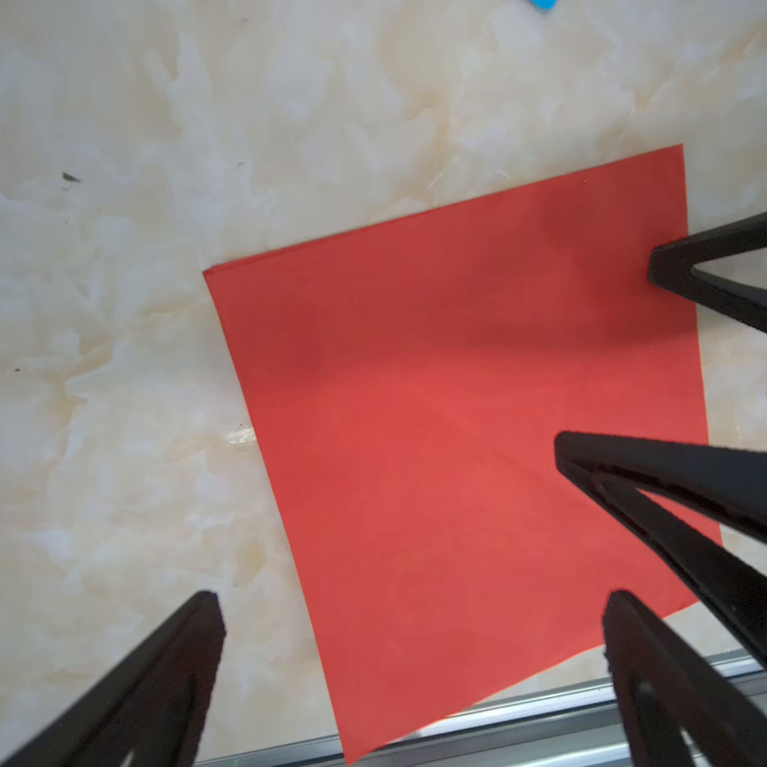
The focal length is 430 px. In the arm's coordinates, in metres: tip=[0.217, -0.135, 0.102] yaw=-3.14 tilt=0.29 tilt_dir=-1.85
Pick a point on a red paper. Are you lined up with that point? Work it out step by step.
Red paper: at (466, 328)
Spot straight below the gripper: (398, 456)
Gap right in the image ~ 0.028 m
Gap up in the image ~ 0.052 m
Image right, in the arm's axes = (cos(yaw), sin(yaw)) = (cos(-3.14), sin(-3.14)) = (-1.000, -0.002)
Image up, in the arm's axes = (-sin(yaw), cos(yaw)) = (0.002, -1.000)
Move = gap right * image right + gap up * image up = 0.028 * (-1.000, -0.002) + 0.052 * (0.002, -1.000) = (-0.028, -0.052) m
Goal = tip + move = (0.217, -0.135) + (-0.028, -0.052) = (0.189, -0.187) m
Distance to move = sqrt((-0.028)**2 + (-0.052)**2) = 0.059 m
Lined up (within 0.02 m)? 0.059 >= 0.02, so no
